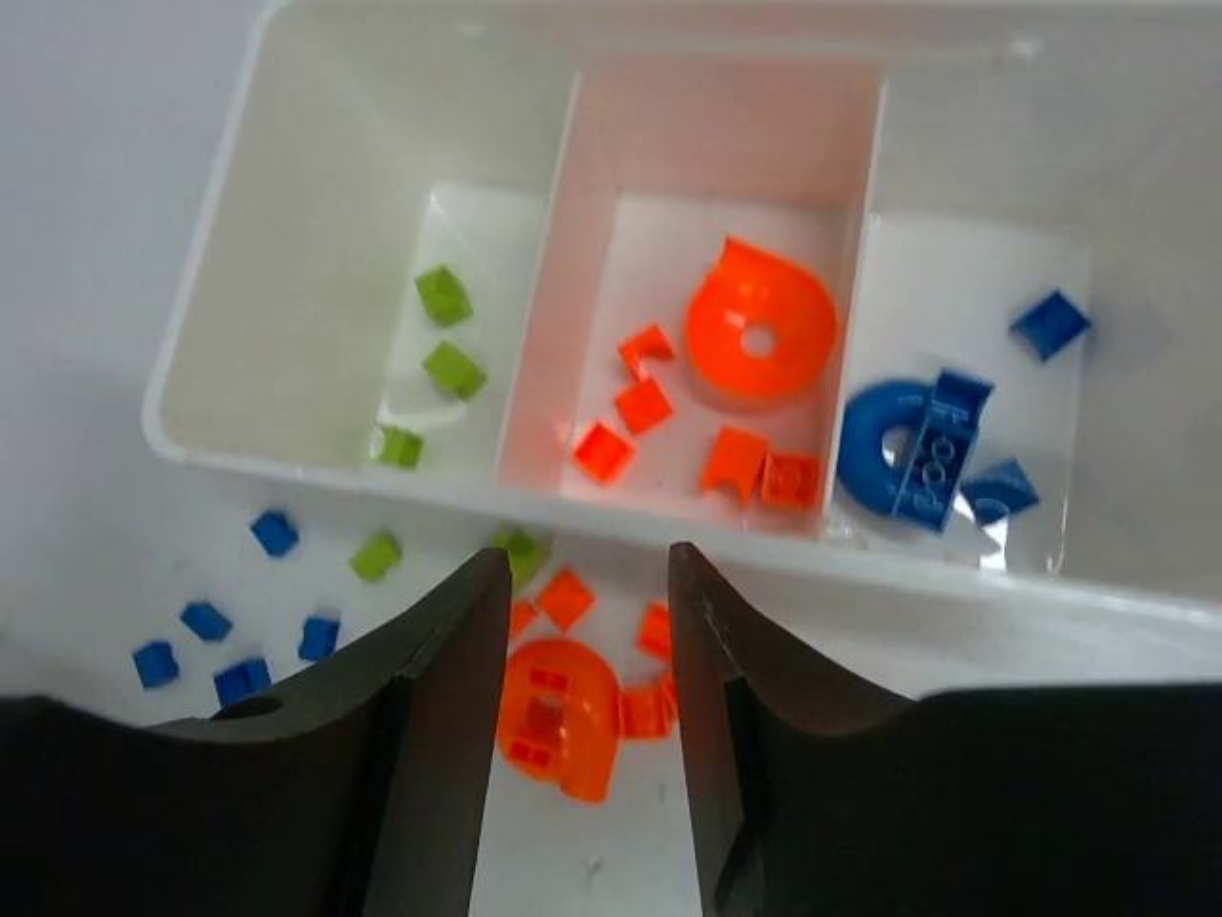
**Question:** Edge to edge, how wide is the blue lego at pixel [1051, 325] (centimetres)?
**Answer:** About 1.7 cm.

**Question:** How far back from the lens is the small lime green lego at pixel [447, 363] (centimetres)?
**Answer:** About 26.8 cm.

